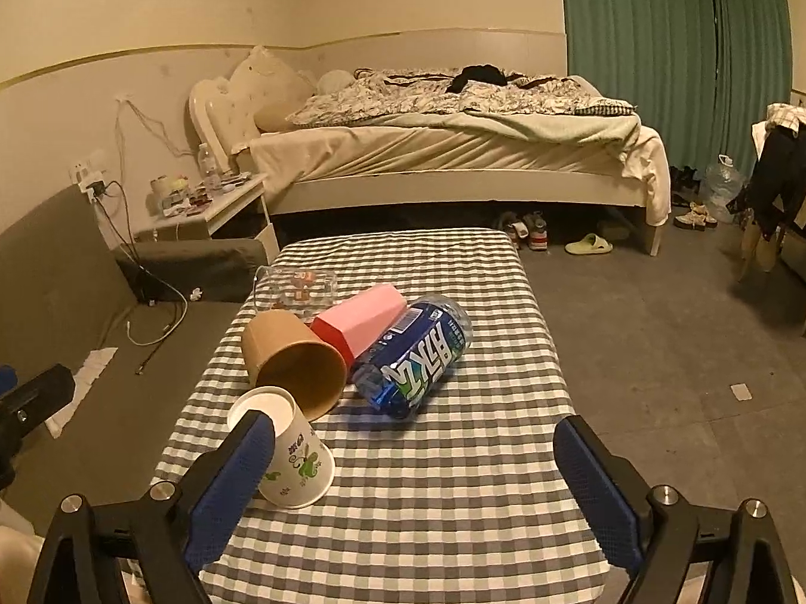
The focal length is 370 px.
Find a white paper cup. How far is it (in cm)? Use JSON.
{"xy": [301, 471], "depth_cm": 24.1}
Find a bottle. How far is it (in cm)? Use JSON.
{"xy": [397, 371], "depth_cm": 28.5}
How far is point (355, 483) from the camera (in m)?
0.270
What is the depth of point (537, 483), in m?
0.256
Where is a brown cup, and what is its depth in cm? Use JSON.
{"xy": [274, 339], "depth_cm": 29.8}
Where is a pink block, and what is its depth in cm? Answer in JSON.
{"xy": [354, 323], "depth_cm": 35.0}
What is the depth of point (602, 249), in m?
1.548
